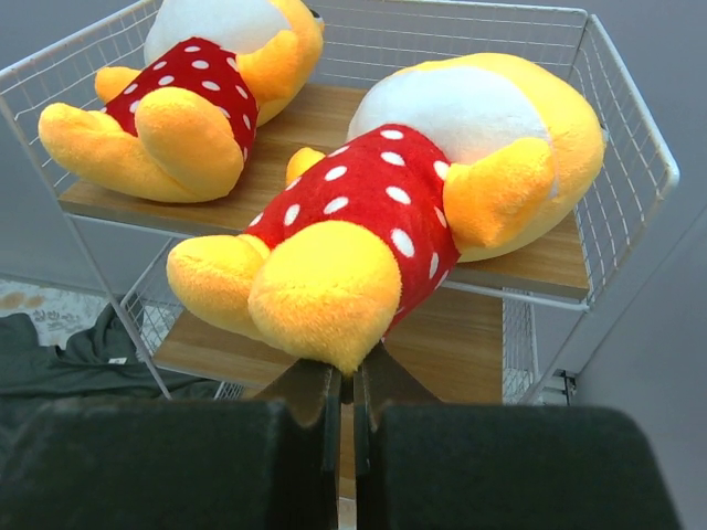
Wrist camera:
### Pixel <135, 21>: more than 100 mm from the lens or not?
yes

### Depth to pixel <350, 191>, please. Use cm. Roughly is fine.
about 13 cm

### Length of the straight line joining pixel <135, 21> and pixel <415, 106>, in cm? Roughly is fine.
about 23 cm

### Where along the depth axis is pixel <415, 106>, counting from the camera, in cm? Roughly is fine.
about 17 cm

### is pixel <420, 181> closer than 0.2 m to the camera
yes

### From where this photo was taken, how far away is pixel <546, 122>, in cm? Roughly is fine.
about 15 cm

